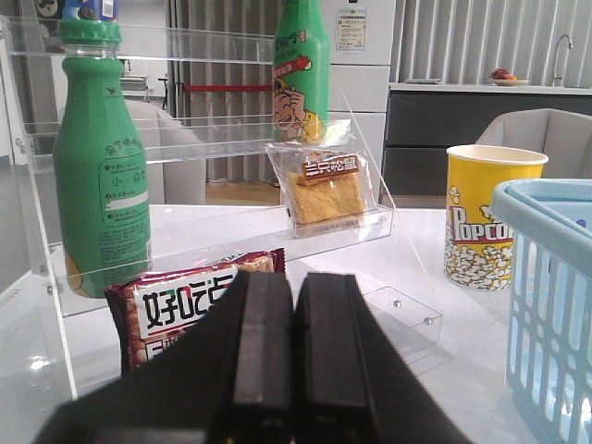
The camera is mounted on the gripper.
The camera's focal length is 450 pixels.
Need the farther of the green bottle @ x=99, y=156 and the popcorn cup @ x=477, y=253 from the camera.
popcorn cup
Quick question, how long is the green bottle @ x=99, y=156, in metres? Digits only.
0.186
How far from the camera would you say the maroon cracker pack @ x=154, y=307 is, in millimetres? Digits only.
322
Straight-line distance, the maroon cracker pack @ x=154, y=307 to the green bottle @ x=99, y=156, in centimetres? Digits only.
11.4
